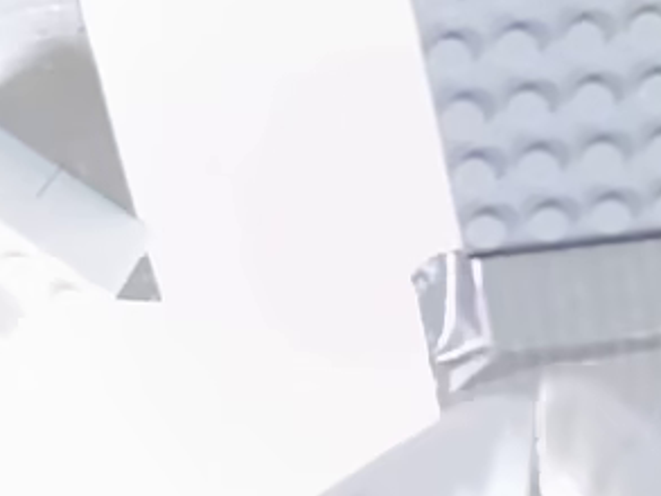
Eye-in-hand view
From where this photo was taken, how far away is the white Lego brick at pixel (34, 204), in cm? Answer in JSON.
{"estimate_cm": 16}
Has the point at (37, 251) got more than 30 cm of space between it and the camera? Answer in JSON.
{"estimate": false}
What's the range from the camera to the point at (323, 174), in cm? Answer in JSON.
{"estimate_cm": 16}
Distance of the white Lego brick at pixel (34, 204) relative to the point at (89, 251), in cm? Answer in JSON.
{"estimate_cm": 1}
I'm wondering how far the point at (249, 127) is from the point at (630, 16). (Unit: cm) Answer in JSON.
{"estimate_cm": 5}
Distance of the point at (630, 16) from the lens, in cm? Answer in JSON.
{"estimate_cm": 14}
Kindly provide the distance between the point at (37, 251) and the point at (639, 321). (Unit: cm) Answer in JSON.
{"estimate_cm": 8}
